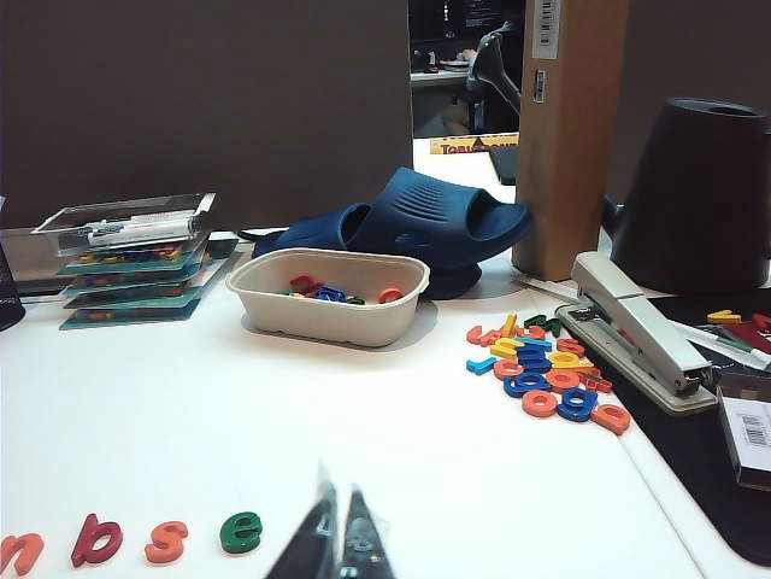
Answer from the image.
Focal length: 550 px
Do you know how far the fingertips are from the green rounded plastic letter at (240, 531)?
roughly 10in
